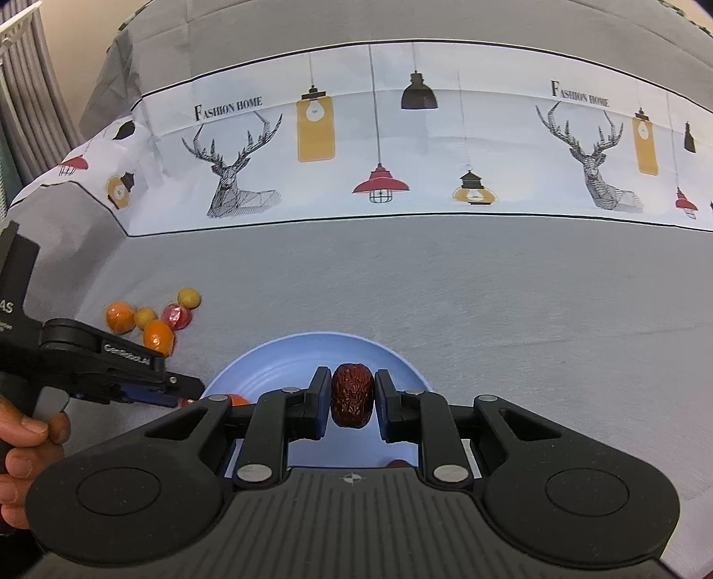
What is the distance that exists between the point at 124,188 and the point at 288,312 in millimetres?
410

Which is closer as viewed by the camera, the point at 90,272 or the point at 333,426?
the point at 333,426

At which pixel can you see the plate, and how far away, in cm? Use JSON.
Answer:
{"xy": [276, 356], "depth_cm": 28.3}

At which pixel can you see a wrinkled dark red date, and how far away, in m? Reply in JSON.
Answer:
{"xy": [352, 392], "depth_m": 0.132}

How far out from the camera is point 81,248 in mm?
366

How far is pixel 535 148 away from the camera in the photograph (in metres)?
0.440

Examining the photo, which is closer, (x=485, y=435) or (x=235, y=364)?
(x=485, y=435)

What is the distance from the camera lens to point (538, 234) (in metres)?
0.380

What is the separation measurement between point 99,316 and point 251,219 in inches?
10.51

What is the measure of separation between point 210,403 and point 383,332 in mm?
234

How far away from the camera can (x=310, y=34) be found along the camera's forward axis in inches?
16.22

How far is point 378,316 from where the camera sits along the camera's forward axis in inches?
12.71

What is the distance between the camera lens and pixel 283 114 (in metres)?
0.484

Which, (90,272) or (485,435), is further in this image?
(90,272)

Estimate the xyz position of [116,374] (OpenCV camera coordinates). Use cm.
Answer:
(-14.9, 4.8, 16.6)

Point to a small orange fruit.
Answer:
(236,400)

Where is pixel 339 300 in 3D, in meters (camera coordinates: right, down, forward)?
(-0.015, 0.002, 0.343)

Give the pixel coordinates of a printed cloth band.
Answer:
(379, 147)

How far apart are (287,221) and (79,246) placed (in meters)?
0.324

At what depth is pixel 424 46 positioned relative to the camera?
406mm

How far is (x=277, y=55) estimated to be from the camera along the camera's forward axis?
0.434m
